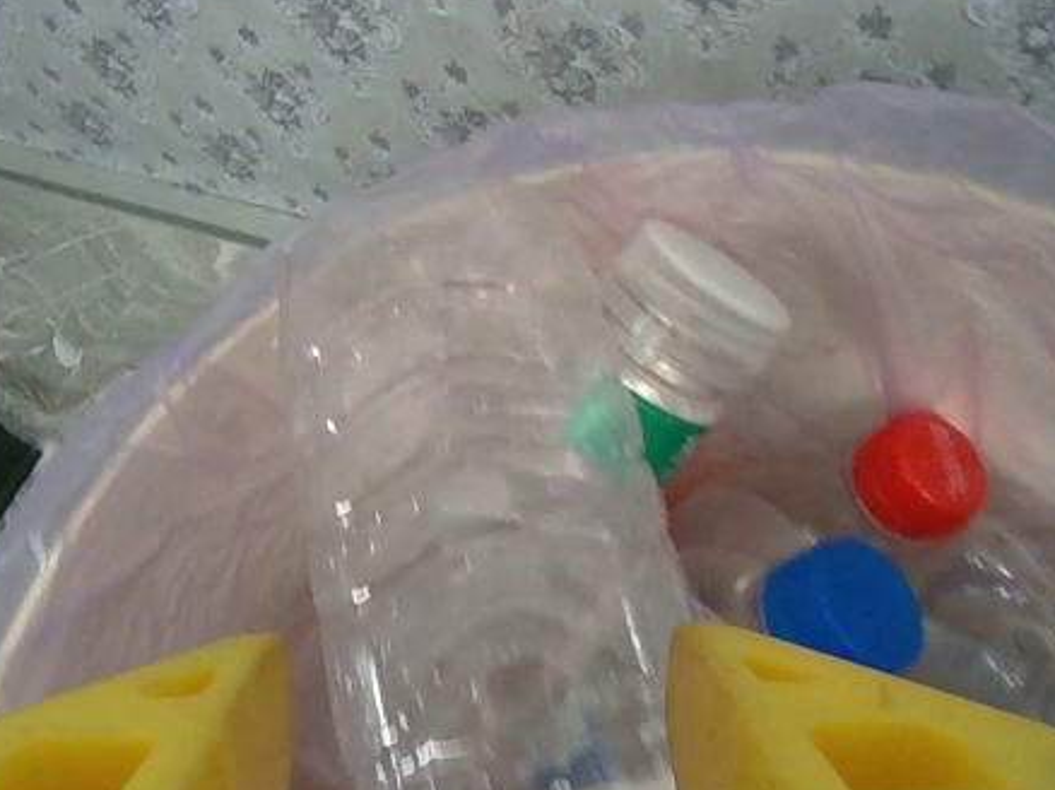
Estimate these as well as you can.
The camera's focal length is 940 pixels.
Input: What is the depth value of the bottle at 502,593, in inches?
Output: approximately 6.3 in
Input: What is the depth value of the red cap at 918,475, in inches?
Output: approximately 9.2 in
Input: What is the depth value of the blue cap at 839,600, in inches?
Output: approximately 8.1 in
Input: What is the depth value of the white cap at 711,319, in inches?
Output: approximately 8.1 in
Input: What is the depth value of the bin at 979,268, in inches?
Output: approximately 8.0 in
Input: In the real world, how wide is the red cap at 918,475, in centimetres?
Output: approximately 3.2 cm
